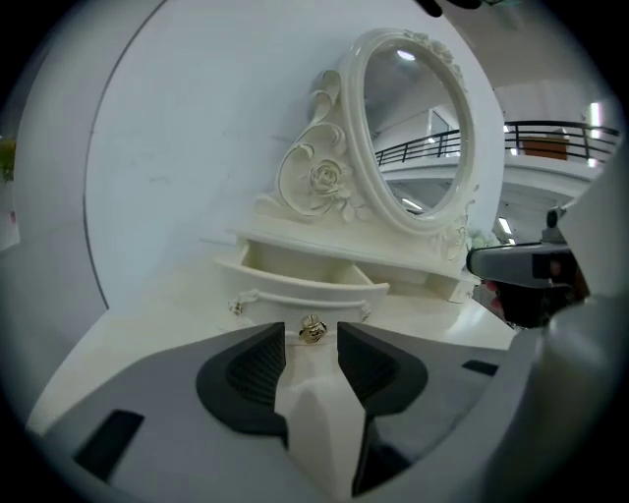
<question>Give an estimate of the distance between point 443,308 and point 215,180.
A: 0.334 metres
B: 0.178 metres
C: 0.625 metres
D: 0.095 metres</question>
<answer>C</answer>
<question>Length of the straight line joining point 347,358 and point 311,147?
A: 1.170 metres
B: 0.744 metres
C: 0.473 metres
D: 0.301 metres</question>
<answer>D</answer>
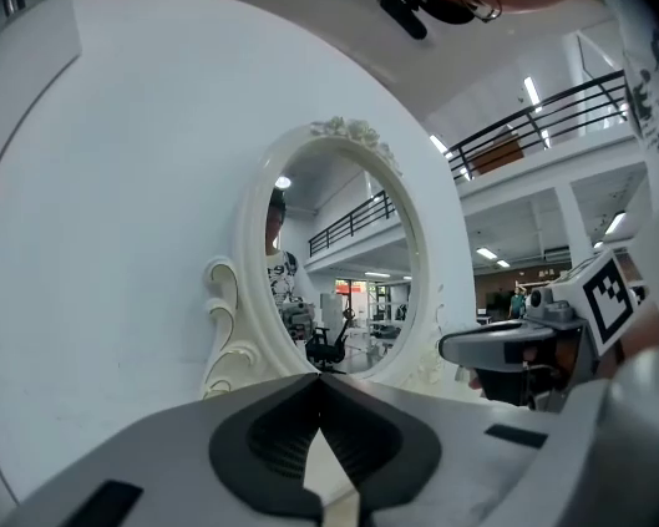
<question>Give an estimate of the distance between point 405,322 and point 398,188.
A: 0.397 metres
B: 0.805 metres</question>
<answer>A</answer>
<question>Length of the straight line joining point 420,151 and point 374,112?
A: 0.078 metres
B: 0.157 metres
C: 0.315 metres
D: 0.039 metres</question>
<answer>C</answer>
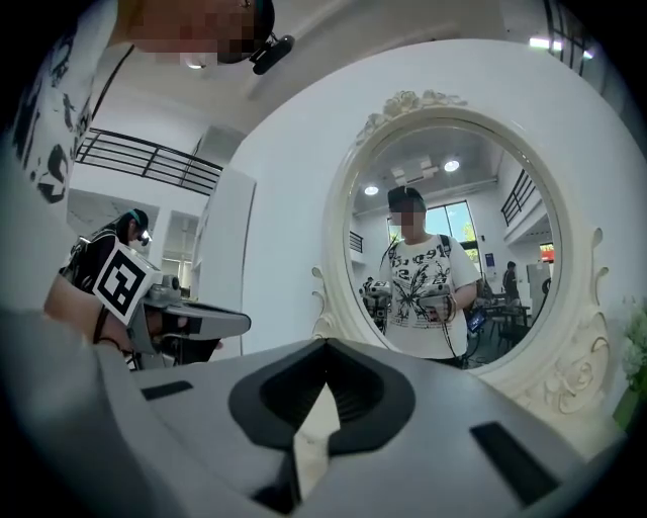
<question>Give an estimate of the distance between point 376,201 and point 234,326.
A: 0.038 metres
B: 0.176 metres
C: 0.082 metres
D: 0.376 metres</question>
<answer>D</answer>
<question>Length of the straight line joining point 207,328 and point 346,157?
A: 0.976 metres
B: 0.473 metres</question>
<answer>B</answer>
